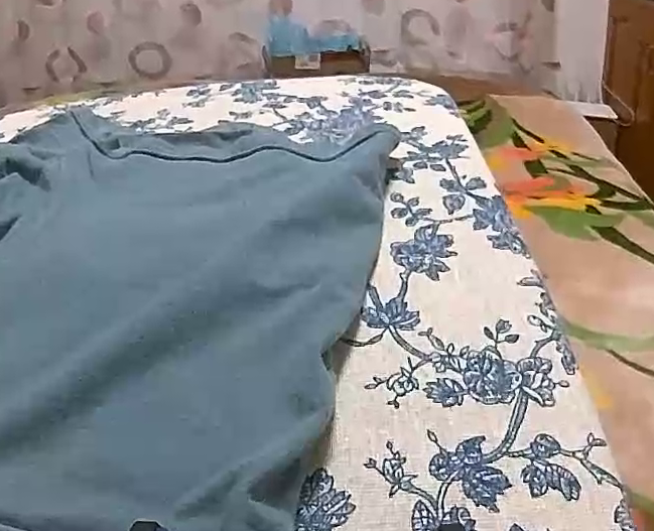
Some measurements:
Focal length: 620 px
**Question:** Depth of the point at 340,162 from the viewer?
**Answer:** 0.332 metres.

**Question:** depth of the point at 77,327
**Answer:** 0.220 metres.

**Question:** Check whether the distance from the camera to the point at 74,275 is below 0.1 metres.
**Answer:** No.

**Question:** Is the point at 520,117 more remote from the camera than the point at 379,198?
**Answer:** Yes.

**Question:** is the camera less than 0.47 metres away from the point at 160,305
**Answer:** Yes.

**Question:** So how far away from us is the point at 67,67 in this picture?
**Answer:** 2.132 metres.

